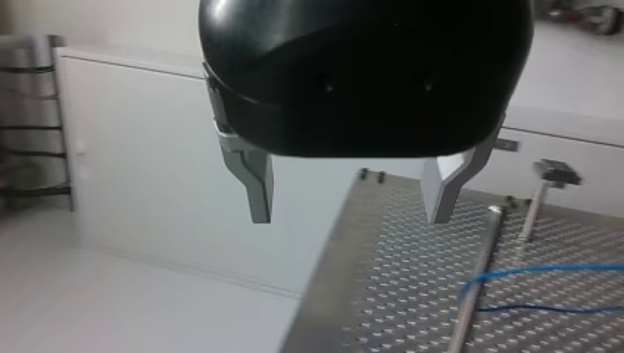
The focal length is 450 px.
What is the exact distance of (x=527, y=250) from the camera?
579mm

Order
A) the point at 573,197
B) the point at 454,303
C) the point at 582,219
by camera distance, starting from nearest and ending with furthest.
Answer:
the point at 454,303
the point at 582,219
the point at 573,197

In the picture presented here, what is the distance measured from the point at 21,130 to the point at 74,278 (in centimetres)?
69.3

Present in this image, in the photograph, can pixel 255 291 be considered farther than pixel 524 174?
Yes

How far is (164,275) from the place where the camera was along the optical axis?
1544mm

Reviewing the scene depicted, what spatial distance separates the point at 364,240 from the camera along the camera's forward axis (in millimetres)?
551

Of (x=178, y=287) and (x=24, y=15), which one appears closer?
(x=178, y=287)

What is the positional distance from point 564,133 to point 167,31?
1.254 m

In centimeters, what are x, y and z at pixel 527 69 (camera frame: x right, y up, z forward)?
(60.4, 34.7, 129.0)

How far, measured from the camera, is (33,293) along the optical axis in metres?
1.388

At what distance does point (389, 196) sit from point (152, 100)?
0.940 metres

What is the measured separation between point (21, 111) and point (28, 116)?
32 millimetres

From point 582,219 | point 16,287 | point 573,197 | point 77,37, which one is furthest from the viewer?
point 77,37

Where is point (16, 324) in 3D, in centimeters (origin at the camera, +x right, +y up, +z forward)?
(-85.0, -37.9, 126.5)

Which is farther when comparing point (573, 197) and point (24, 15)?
point (24, 15)

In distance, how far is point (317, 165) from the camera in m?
1.309

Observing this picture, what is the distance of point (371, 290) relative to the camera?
455 mm

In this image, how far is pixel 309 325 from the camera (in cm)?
39.4

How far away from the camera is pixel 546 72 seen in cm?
128.1

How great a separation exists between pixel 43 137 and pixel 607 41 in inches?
77.10

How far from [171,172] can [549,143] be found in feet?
3.603

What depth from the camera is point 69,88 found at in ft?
4.620

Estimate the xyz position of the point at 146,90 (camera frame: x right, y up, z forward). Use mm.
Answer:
(-511, 300, 1344)
